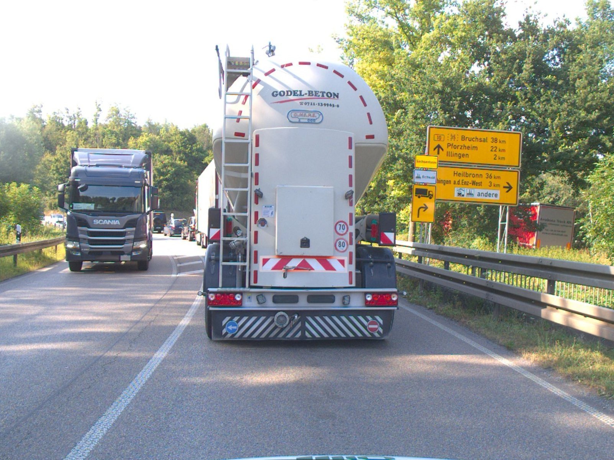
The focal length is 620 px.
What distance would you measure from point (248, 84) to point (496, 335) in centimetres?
471

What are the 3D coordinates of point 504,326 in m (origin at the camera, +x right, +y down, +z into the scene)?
(2.88, 1.35, 9.01)

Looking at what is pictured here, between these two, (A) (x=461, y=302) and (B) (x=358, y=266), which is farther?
(A) (x=461, y=302)

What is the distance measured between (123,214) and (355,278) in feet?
43.6

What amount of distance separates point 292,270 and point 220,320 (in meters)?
1.07

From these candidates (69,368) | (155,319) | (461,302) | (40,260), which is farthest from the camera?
(40,260)

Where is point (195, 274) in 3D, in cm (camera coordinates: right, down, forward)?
(-340, 129, 1890)

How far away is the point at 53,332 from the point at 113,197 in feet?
43.0

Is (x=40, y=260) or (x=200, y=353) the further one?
(x=40, y=260)

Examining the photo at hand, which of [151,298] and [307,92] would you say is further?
[151,298]

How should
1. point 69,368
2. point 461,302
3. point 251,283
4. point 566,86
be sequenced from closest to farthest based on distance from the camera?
1. point 69,368
2. point 251,283
3. point 461,302
4. point 566,86

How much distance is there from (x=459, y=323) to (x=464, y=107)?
15400 mm

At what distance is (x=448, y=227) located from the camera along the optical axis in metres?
32.0

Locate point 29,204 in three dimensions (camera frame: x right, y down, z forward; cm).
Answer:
(-1601, -140, 3590)

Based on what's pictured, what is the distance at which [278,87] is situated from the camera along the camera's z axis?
8.04 metres

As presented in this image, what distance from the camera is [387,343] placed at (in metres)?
8.28

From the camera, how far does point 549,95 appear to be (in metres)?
24.0

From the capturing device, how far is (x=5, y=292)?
13813 mm

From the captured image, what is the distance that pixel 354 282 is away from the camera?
7844 mm

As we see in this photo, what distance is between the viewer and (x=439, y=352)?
774cm

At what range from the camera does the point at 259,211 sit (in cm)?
788

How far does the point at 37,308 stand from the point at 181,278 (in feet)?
20.4

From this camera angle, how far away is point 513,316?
31.2 ft
